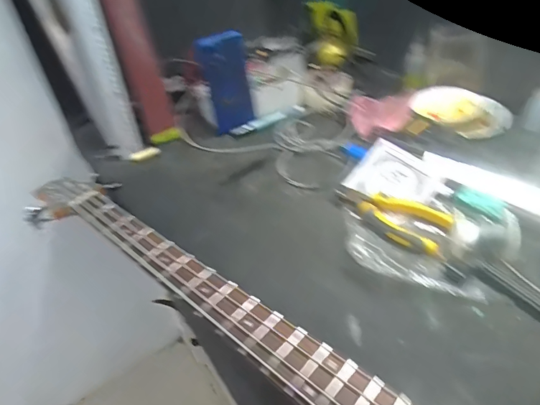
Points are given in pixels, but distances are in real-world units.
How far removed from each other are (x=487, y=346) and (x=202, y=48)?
0.58 meters

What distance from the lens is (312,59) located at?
0.83 m

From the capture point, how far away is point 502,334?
405mm

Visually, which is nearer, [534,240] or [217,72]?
[534,240]

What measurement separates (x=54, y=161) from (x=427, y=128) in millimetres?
1015

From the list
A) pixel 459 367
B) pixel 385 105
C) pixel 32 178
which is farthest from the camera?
pixel 32 178

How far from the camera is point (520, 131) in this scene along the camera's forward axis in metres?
0.63

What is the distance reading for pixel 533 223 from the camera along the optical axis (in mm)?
477

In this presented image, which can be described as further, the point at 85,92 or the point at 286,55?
the point at 286,55

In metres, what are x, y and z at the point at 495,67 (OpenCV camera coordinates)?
(0.398, -0.238, 0.755)

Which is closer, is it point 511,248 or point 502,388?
point 502,388

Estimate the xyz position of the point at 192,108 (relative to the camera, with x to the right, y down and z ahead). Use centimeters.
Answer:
(-14.5, -17.6, 79.6)

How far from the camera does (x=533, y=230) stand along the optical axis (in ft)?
1.55

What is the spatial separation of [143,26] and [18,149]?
538mm

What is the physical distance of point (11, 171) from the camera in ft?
3.47

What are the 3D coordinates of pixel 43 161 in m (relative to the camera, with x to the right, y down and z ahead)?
(-0.614, -0.112, 1.160)

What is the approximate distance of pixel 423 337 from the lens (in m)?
0.42

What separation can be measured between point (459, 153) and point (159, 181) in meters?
0.46

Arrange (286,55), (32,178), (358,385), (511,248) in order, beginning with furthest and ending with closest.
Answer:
(32,178)
(286,55)
(511,248)
(358,385)

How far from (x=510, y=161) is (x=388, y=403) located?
0.43 meters

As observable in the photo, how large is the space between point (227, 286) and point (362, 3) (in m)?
0.70

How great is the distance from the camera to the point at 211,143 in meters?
0.73

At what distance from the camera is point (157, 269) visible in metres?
0.46
